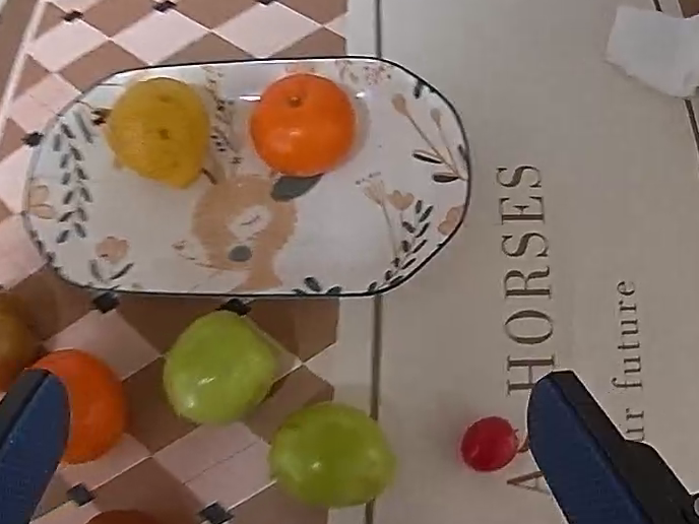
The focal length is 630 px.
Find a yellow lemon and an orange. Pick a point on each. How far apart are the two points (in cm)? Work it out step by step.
Yellow lemon: at (160, 130), depth ≈ 34.7 cm
Orange: at (304, 122), depth ≈ 34.7 cm
Gap across the image ≈ 8.1 cm
Depth gap = 34.7 − 34.7 = 0.0 cm
Straight-line distance = √(gap across the image² + depth gap²) = √(8.1² + 0.0²) = 8.1 cm
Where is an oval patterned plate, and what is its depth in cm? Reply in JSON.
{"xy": [383, 226], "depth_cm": 36.3}
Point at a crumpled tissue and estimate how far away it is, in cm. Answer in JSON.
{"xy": [657, 49], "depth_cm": 38.7}
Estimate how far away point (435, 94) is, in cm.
37.0
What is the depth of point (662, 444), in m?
0.293
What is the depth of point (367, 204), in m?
0.371
